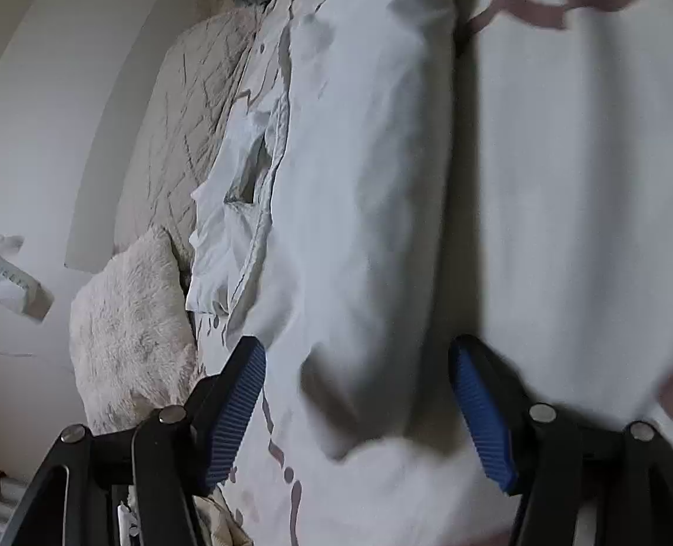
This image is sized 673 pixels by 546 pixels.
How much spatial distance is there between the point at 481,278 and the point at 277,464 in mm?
202

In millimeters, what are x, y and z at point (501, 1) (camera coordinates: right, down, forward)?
(63, -104, 99)

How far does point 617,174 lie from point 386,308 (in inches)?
2.99

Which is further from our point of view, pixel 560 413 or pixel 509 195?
pixel 509 195

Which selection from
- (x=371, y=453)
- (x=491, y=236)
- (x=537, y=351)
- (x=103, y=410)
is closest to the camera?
(x=537, y=351)

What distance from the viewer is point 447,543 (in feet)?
0.298

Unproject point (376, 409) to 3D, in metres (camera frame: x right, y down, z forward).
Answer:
(0.013, 0.045, 0.111)

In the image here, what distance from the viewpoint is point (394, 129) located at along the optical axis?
0.111 meters

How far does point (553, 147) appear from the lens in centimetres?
8.4

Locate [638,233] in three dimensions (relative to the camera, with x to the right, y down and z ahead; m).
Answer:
(0.069, -0.008, 0.061)

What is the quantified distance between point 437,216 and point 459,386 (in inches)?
2.12

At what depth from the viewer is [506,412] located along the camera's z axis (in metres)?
0.070

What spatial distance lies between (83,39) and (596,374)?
1.582 meters

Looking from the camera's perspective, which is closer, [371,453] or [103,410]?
[371,453]

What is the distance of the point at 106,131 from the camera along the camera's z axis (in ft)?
3.250

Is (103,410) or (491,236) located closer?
(491,236)

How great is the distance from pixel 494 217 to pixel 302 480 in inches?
7.12

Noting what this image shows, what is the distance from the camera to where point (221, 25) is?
0.693 metres

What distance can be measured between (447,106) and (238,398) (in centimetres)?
11.5

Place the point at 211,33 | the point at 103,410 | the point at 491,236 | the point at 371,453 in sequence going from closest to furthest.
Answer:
1. the point at 491,236
2. the point at 371,453
3. the point at 103,410
4. the point at 211,33

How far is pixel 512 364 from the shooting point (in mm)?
89

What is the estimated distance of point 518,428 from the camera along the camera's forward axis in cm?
6.5

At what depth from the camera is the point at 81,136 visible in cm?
94.8
